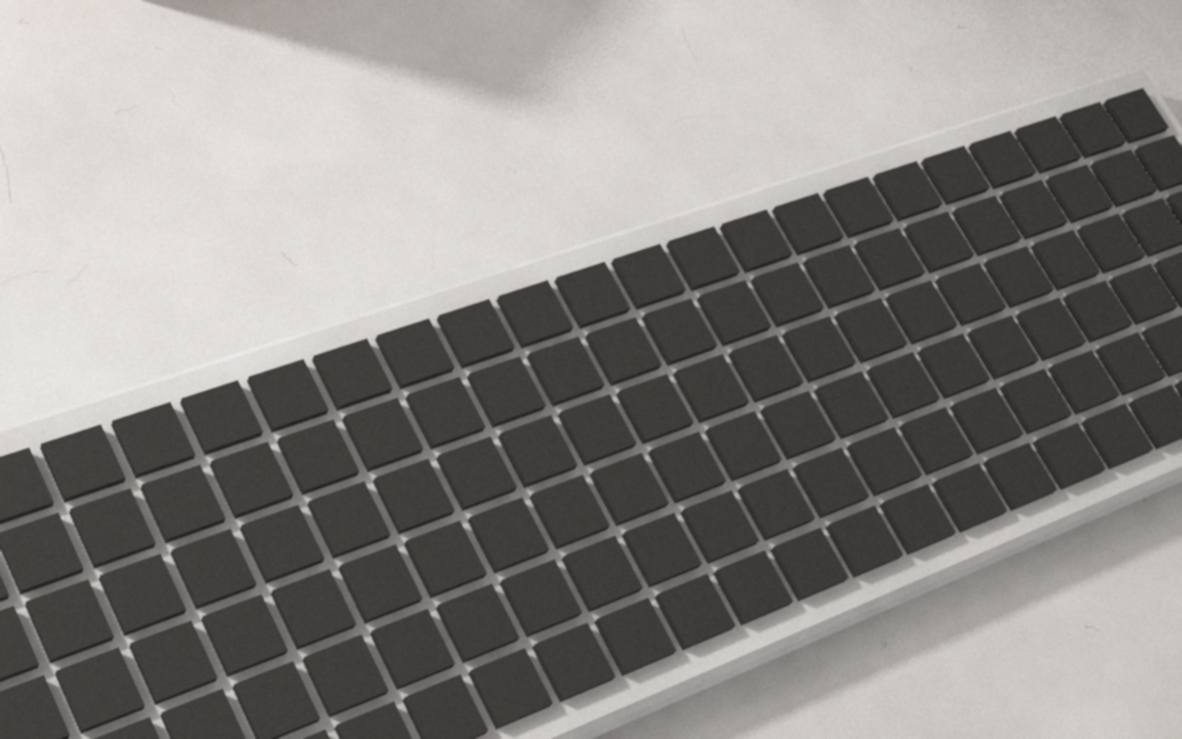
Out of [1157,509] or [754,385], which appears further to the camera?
[1157,509]

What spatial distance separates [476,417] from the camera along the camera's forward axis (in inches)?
23.82

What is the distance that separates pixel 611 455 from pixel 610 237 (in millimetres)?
70

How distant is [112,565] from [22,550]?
22 mm

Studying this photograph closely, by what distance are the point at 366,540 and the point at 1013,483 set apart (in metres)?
0.19

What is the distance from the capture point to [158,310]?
2.005 ft

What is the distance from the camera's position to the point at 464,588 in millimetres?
584

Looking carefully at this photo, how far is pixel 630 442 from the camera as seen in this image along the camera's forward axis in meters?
0.62

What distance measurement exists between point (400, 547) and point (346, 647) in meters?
0.03

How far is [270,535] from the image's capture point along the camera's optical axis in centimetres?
57.1

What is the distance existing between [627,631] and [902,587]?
84 mm

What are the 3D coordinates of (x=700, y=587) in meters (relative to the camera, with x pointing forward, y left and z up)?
(0.601, -0.029, -0.058)

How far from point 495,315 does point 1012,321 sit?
0.16m

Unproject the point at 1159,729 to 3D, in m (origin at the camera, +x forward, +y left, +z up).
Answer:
(0.643, -0.162, -0.102)

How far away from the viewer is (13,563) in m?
0.55

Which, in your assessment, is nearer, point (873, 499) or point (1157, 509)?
point (873, 499)

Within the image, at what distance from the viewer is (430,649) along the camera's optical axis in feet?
1.87

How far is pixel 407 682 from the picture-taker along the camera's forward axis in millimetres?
564

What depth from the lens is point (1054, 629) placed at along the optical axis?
64.8cm

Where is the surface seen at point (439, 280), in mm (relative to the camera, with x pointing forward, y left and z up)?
(642, 43, 25)
